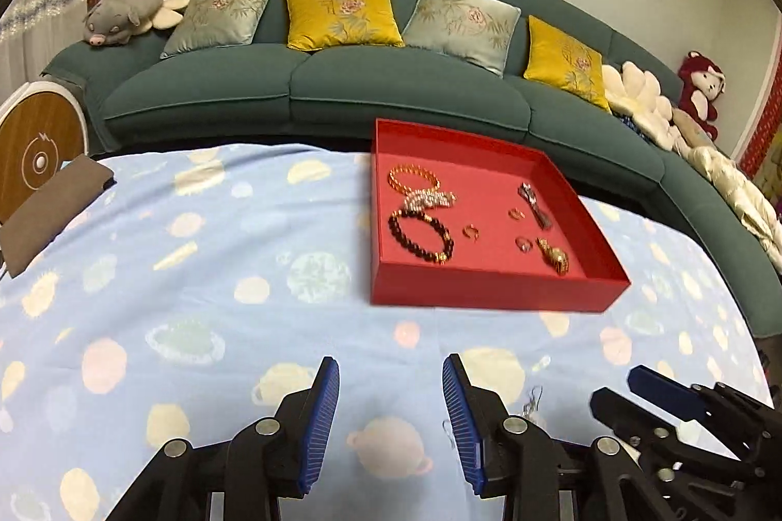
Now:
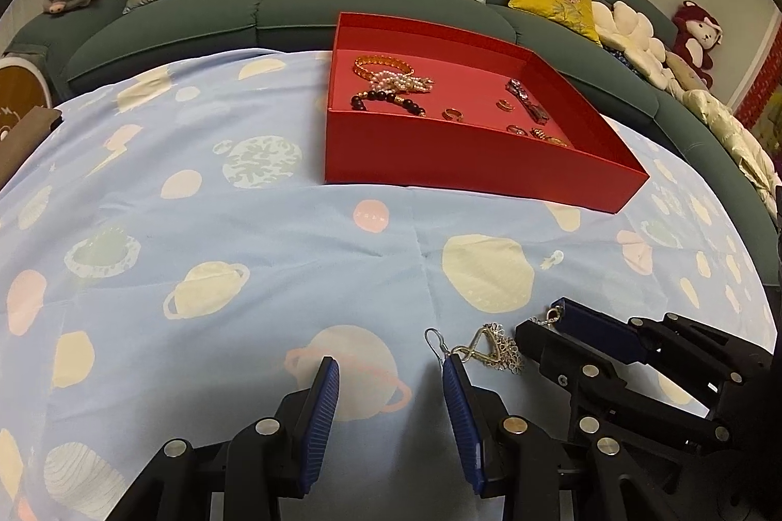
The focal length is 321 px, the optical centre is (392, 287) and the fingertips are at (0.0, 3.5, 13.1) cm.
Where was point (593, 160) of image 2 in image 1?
[580, 283]
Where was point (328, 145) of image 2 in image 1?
[374, 278]
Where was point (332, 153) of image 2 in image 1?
[377, 285]
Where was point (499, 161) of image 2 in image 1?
[504, 292]
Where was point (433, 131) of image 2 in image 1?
[455, 275]
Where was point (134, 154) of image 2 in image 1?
[207, 255]
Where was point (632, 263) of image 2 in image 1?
[611, 357]
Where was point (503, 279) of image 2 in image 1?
[500, 382]
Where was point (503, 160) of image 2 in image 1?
[507, 291]
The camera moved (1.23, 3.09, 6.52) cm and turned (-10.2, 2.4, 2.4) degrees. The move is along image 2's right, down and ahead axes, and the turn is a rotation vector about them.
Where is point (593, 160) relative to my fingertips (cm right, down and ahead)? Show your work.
In image 1: (580, 283)
Lens distortion: too large to triangulate
Depth ≈ 16.7 cm
Right of the camera ≈ 13.1 cm
Down from the camera ≈ -8.3 cm
Offset = (right, down, depth) - fingertips = (13.1, -8.3, 16.7) - (0.0, 3.5, 13.1) = (13.1, -11.8, 3.6) cm
Is that point where the fingertips would close? no
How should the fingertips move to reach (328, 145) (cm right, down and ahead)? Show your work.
In image 1: (374, 278)
Lens distortion: too large to triangulate
Depth ≈ 15.0 cm
Right of the camera ≈ -3.2 cm
Down from the camera ≈ -7.2 cm
Offset = (right, down, depth) - fingertips = (-3.2, -7.2, 15.0) - (0.0, 3.5, 13.1) = (-3.2, -10.7, 1.9) cm
Is that point where the fingertips would close? no
